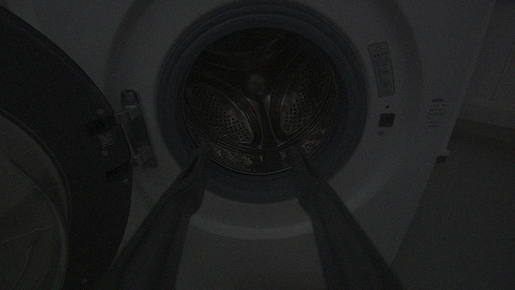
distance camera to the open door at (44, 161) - 22.2 centimeters
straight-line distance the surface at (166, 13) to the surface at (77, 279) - 39.2 centimeters
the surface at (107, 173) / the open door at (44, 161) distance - 7.5 centimeters
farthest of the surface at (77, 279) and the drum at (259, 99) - the drum at (259, 99)
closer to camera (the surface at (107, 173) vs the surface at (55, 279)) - the surface at (55, 279)
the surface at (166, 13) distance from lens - 26.5 centimeters
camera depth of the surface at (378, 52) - 28.9 centimeters
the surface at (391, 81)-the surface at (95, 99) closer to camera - the surface at (95, 99)
